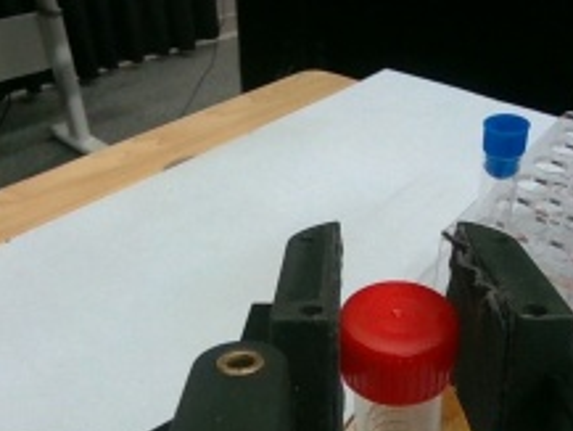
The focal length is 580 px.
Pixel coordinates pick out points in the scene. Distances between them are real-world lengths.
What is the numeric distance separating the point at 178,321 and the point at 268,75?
1336 millimetres

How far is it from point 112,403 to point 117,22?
2326 mm

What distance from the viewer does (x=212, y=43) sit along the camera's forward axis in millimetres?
2707

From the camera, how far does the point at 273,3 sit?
4.739 feet

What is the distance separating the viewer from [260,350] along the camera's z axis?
7.1 cm

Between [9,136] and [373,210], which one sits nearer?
[373,210]

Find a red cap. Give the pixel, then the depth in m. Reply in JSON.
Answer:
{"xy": [397, 339], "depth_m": 0.083}

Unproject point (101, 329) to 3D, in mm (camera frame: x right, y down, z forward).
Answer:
(-89, 56, 287)

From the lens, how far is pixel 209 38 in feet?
8.81

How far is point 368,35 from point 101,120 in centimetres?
109.3

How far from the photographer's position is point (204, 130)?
1.719 ft

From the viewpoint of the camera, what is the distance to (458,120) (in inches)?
19.20

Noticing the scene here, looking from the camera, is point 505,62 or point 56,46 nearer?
point 505,62

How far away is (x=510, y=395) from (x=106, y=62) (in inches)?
97.77

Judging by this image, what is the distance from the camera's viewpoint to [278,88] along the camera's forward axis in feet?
1.99

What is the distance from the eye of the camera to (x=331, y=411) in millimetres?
76

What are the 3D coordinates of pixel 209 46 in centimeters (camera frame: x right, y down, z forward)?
(-33.3, -75.3, 267.3)

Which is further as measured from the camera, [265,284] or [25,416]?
[265,284]
